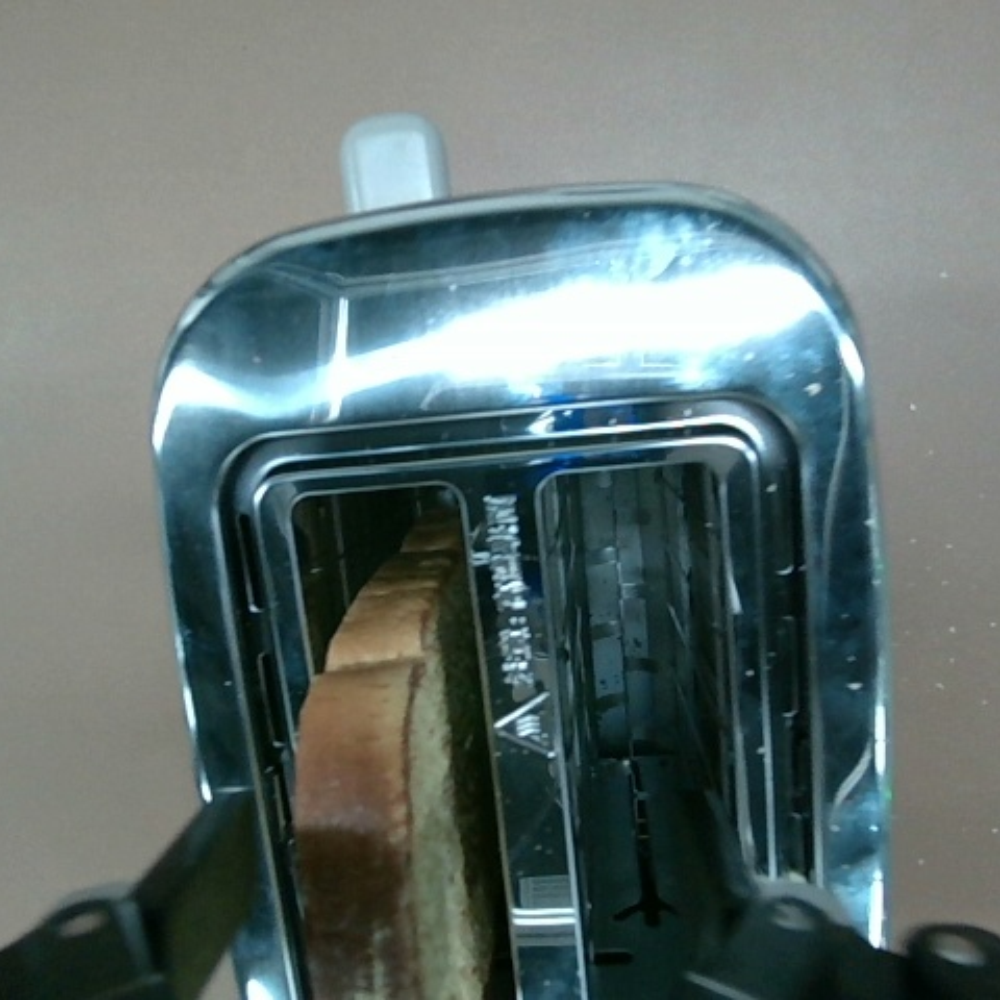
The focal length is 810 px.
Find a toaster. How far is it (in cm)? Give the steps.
Position in the image: (613, 373)
Endpoints: (178, 637), (882, 563)
Size in pixels = sqrt((882 - 178)^2 + (637 - 563)^2) = 708 px
True size ≈ 14.8 cm
Depth = focal length * true size / size in pixels = 810 * 14.8 / 708 = 16.9 cm
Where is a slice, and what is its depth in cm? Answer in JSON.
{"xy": [394, 801], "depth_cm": 13.1}
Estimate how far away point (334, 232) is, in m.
0.161
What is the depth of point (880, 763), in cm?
16.8
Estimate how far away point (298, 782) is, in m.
0.133
